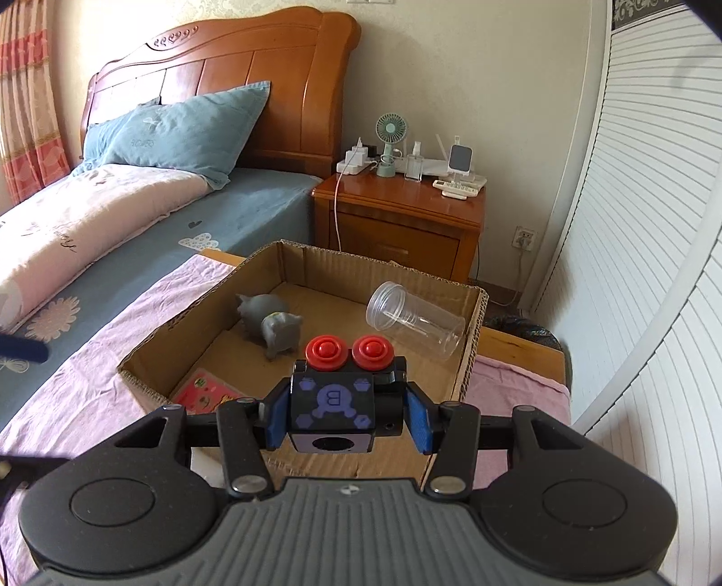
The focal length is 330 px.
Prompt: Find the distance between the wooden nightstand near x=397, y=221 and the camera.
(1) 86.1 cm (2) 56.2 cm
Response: (1)

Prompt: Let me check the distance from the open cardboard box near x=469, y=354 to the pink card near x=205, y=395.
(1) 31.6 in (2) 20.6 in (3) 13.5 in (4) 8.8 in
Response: (4)

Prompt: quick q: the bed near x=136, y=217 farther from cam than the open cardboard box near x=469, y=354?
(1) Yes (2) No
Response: (1)

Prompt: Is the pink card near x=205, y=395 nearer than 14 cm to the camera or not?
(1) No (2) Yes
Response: (1)

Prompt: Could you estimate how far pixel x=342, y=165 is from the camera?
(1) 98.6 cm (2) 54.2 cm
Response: (1)

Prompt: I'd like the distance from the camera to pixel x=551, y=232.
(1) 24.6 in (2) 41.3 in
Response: (2)

